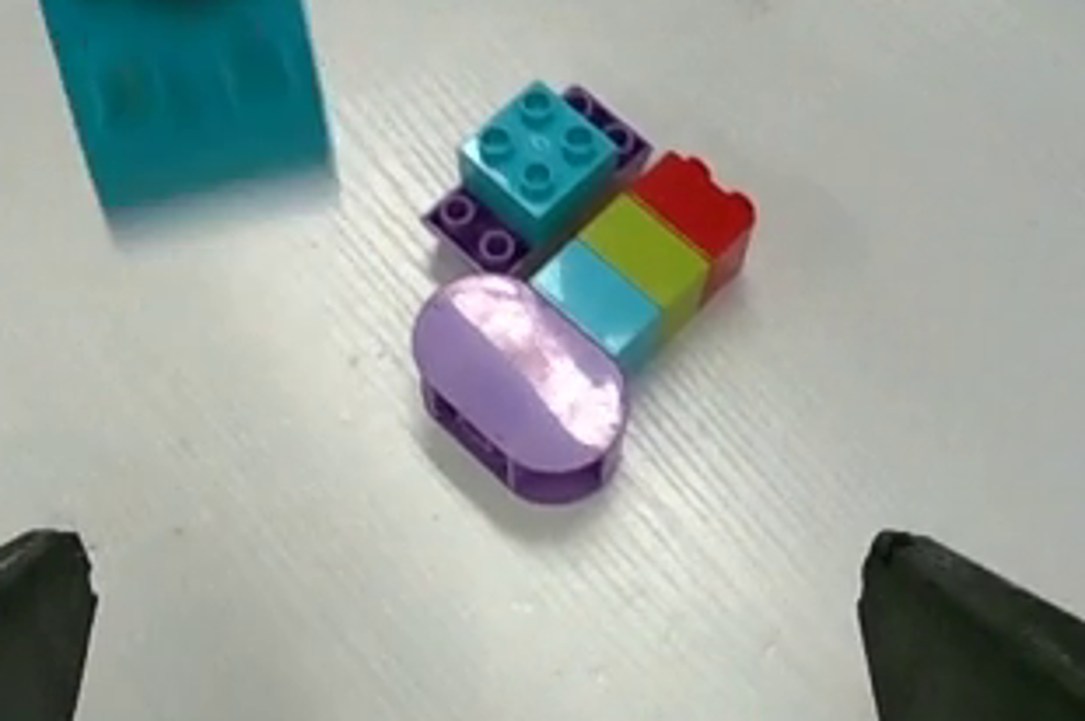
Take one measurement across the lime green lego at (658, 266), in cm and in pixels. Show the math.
True size ≈ 3.7 cm
Edge pixels: (606, 206), (695, 310)
Apparent size = sqrt((695 - 606)^2 + (310 - 206)^2) = 137 px
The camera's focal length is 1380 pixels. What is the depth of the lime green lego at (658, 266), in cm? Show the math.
Distance from the camera = focal length * true size / apparent size = 1380 * 3.7 / 137 = 37.3 cm
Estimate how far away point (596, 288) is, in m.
0.364
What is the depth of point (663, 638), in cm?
36.0
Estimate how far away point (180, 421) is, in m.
0.389
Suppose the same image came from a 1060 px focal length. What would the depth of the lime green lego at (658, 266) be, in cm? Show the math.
Distance from the camera = focal length * true size / apparent size = 1060 * 3.7 / 137 = 28.6 cm
